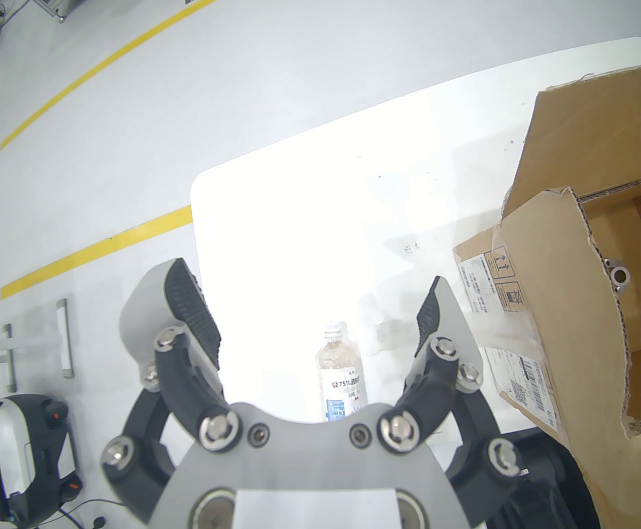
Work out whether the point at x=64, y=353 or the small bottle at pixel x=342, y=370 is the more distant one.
the point at x=64, y=353
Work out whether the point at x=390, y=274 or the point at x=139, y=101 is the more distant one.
the point at x=139, y=101
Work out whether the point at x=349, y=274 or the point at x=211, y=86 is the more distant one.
the point at x=211, y=86
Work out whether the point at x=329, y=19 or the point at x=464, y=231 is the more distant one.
the point at x=329, y=19
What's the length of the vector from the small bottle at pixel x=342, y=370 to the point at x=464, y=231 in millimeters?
approximately 296 mm
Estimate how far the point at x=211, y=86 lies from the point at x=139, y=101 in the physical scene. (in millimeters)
approximately 527 mm
